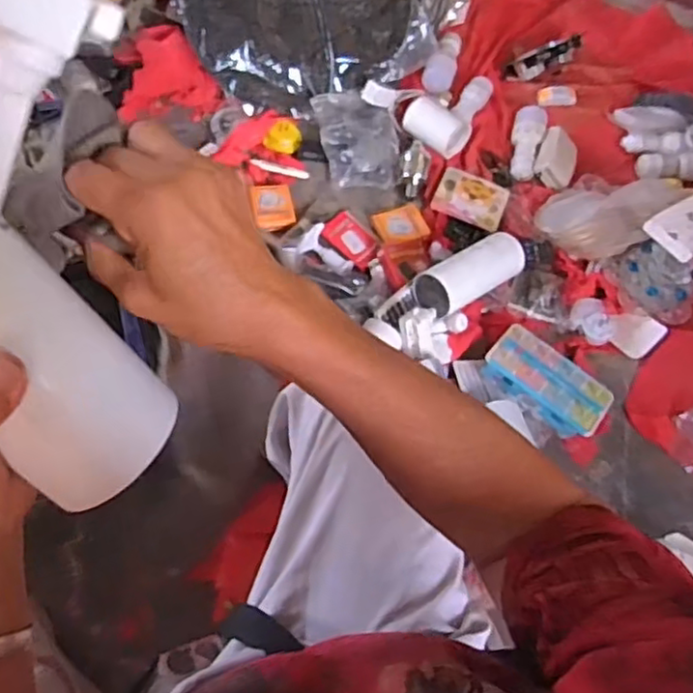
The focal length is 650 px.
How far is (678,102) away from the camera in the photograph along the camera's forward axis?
1.316m

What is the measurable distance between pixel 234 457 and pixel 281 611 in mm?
205

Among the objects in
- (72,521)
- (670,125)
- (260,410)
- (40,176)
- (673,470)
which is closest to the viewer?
(40,176)

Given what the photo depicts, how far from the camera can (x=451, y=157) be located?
123.1 centimetres

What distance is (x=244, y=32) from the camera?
1.204 m

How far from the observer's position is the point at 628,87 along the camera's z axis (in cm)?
133.2

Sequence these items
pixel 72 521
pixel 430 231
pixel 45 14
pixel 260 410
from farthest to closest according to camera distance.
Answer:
pixel 430 231
pixel 72 521
pixel 260 410
pixel 45 14

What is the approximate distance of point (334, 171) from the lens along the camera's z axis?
1203mm

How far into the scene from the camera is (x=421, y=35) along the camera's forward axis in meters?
1.269

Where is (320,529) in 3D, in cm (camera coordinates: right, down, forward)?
(-2.3, 15.0, 52.9)

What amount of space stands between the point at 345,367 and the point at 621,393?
0.915 m

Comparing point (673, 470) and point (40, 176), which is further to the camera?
point (673, 470)

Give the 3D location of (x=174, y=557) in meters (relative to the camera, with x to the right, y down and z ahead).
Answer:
(-0.247, 0.301, 0.904)

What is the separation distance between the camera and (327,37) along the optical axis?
123.5 centimetres

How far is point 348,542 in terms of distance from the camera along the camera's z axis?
52.4 cm

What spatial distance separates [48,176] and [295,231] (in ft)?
2.838

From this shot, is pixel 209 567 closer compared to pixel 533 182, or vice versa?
pixel 209 567

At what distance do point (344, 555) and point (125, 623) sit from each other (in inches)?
18.34

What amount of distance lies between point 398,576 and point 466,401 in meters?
0.233

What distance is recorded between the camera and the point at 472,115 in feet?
4.175

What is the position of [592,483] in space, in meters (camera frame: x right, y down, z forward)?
(0.378, 0.215, 1.041)

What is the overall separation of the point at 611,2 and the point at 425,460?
1.433 m
